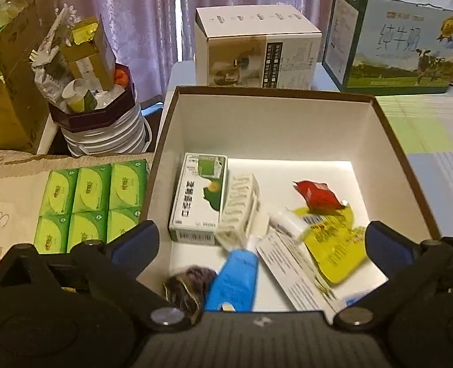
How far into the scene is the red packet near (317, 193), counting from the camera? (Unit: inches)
13.8 in
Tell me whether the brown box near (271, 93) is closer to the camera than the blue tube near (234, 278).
no
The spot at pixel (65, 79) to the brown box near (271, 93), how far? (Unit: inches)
29.5 in
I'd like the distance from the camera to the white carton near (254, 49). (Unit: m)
0.420 m
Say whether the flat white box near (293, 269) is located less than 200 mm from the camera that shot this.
no
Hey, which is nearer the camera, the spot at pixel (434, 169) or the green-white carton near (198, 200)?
the green-white carton near (198, 200)
